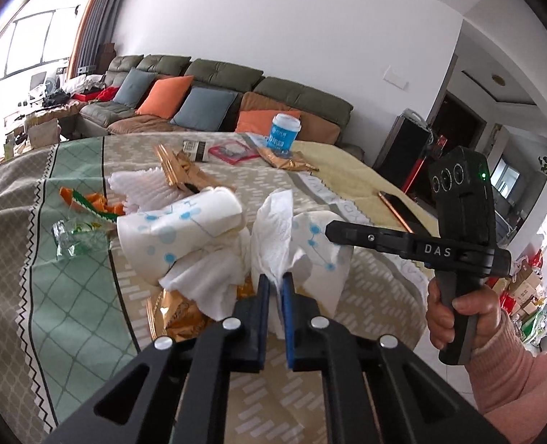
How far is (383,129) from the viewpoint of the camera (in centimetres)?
135.2

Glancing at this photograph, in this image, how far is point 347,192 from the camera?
0.406m

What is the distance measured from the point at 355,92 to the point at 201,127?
1091 millimetres

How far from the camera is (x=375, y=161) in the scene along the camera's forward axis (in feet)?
4.813

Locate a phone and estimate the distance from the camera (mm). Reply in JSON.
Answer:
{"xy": [399, 207], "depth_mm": 429}

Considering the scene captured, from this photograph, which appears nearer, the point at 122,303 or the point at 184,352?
the point at 184,352

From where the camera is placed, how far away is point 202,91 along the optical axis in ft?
4.368

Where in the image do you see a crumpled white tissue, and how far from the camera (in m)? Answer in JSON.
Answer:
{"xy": [272, 229], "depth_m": 0.119}

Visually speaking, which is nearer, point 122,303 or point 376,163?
point 122,303

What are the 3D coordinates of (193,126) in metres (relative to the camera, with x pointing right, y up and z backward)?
(-0.537, 0.642, -1.326)

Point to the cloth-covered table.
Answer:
[78,308]

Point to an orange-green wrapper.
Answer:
(91,203)

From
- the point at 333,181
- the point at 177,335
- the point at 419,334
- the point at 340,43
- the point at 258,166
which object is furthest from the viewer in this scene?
the point at 340,43

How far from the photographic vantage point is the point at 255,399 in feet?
0.346

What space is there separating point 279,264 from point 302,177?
0.981 feet

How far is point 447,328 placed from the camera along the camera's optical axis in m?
0.143

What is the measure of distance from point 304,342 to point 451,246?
0.440 feet

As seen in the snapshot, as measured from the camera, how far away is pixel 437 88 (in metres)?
1.035

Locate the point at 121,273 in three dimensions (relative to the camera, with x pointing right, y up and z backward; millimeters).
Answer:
(-115, -39, -136)

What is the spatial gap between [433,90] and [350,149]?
83.1 cm

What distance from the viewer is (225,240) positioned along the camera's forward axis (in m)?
0.131
